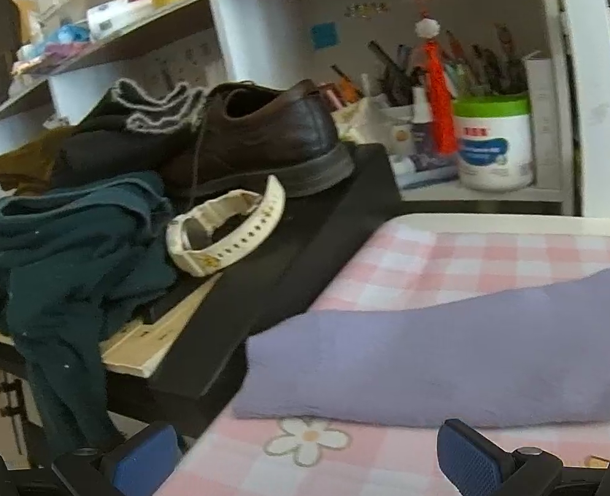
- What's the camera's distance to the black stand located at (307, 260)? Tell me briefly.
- Its depth is about 0.320 m.
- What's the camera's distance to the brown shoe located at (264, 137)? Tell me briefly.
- Its depth is about 0.373 m.
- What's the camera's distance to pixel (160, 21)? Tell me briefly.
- Its depth is about 0.601 m.
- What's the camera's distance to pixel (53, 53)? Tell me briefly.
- Its depth is about 0.659 m.
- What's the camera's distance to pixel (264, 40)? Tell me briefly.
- Its depth is about 0.611 m.
